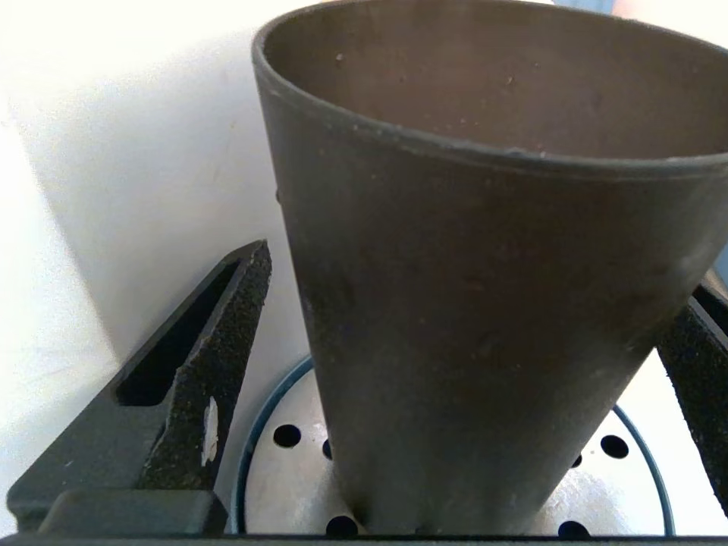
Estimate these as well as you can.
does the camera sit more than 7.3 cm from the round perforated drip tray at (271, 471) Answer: yep
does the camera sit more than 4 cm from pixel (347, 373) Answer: yep
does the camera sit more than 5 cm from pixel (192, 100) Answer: yep
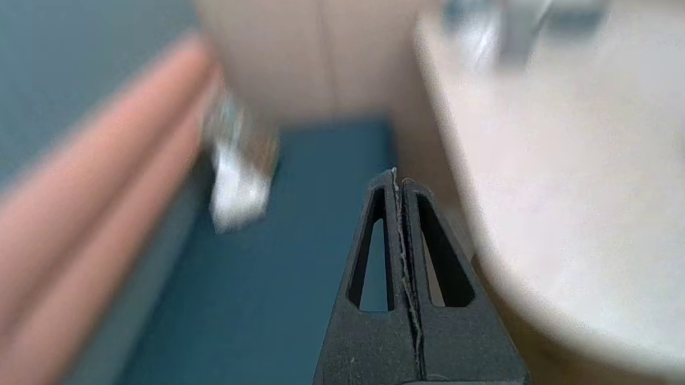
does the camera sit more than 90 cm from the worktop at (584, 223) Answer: nope
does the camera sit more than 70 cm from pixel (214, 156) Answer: yep
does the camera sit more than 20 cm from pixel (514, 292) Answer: yep
